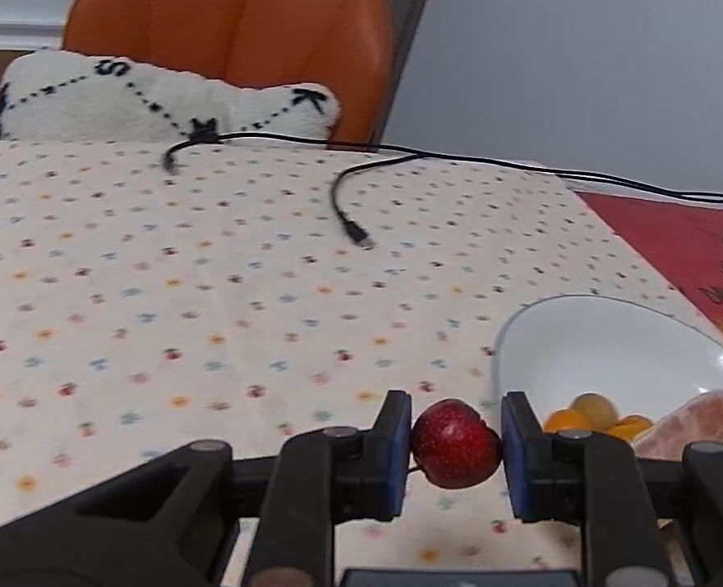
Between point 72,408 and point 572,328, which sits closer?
point 72,408

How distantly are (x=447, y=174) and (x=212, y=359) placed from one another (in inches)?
13.13

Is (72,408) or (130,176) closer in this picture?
(72,408)

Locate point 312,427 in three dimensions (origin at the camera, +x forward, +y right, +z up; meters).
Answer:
(0.267, -0.023, -0.060)

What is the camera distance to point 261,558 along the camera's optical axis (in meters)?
0.069

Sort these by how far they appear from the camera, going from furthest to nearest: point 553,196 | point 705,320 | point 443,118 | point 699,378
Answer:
point 443,118, point 553,196, point 705,320, point 699,378

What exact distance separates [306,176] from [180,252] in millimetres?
154

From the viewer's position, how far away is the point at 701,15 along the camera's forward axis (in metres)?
0.873

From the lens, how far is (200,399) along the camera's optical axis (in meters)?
0.263

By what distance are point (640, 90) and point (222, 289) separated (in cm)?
98.9

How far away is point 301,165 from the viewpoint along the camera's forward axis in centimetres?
48.3

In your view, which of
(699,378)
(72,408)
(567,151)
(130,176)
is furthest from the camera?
(567,151)

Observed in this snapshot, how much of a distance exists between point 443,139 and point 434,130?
51 millimetres

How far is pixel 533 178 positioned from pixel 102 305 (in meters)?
0.442

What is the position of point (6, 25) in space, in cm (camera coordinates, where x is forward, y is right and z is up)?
(125.5, -94.6, 65.4)

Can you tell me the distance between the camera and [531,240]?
1.569 feet

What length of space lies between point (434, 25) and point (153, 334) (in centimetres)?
158.8

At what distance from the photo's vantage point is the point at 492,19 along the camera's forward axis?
1398mm

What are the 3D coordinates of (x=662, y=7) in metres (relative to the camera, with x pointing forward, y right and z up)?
(0.946, 0.550, 0.540)

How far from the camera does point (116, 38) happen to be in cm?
74.2

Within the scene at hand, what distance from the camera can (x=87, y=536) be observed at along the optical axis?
0.068 meters

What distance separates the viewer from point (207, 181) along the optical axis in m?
0.423

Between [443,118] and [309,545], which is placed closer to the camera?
[309,545]
